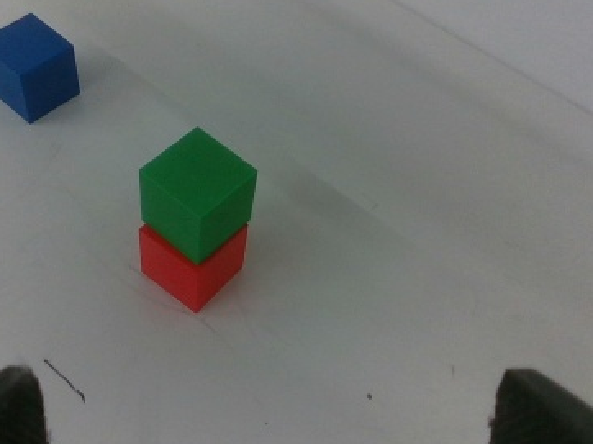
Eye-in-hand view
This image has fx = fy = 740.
The red cube at <190, 282>: nearer than 20 cm to the end effector's fingertips? No
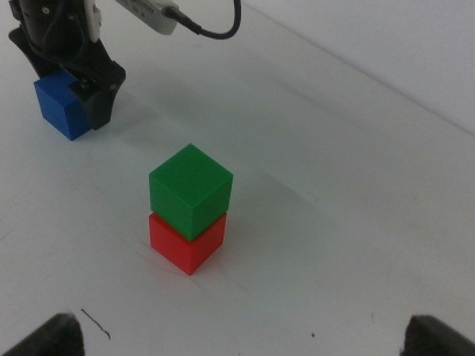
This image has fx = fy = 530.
The red cube at <188, 254>: nearer than 16 cm to the end effector's fingertips? No
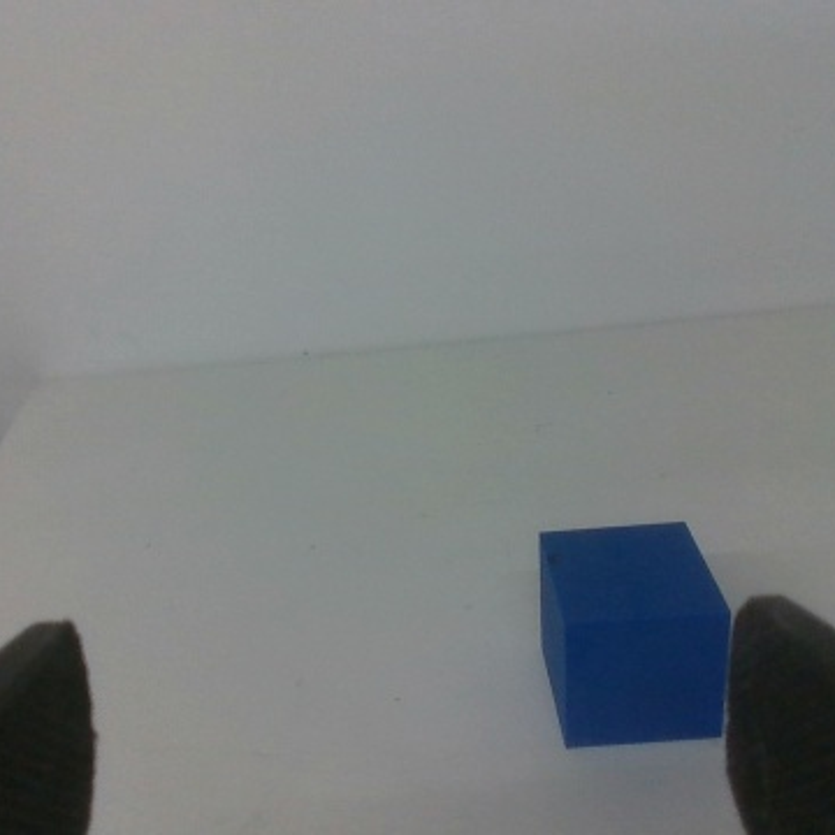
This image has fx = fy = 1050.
The blue cube: nearer than 10 cm to the end effector's fingertips? No
